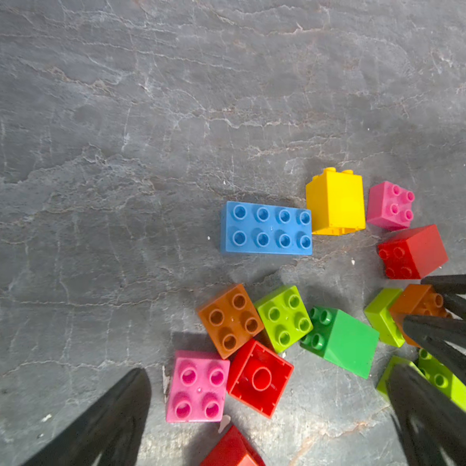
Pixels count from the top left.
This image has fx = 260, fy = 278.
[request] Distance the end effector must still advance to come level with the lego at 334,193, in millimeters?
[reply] 118mm ahead.
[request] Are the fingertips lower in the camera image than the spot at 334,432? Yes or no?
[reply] No.
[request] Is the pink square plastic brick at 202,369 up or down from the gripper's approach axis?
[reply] Go down.
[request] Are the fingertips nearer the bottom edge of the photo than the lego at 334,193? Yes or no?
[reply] Yes.
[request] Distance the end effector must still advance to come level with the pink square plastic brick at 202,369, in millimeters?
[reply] 40mm ahead.
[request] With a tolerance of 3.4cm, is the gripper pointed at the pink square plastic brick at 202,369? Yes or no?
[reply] no
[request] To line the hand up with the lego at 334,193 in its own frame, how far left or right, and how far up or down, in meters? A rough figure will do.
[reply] Go 0.05m right and 0.03m up.
